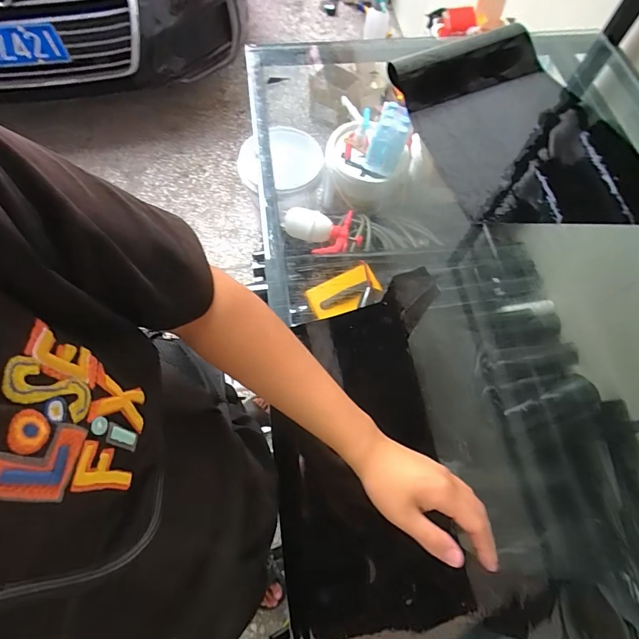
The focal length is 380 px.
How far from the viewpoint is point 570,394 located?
1051mm

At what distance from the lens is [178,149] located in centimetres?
176.7

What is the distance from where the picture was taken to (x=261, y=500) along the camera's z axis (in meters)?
0.422

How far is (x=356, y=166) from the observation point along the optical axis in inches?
51.37

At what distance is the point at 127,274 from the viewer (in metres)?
0.257

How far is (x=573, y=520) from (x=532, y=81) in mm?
1139

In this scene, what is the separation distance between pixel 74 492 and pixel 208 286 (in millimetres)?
182

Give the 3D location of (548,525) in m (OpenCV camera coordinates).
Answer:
(0.553, 0.493, 0.936)

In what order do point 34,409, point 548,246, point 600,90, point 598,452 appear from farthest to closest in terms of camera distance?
point 548,246
point 598,452
point 600,90
point 34,409

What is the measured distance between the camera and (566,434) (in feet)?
3.511

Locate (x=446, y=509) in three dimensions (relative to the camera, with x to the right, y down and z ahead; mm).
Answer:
(112, 165, 341)

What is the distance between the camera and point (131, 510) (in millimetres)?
243

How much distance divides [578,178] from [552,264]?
409 millimetres

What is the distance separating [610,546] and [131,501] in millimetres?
1298

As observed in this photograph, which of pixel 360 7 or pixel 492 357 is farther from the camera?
pixel 360 7

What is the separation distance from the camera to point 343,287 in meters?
1.154

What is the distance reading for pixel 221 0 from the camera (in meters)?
1.563

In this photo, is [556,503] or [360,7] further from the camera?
[360,7]

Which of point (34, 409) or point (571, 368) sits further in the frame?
point (571, 368)

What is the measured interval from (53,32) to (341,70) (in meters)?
1.111

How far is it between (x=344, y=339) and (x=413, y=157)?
1.127m

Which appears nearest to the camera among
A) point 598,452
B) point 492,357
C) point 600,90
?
point 600,90

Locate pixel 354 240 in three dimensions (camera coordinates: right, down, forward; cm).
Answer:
(12.5, -27.7, 131.0)
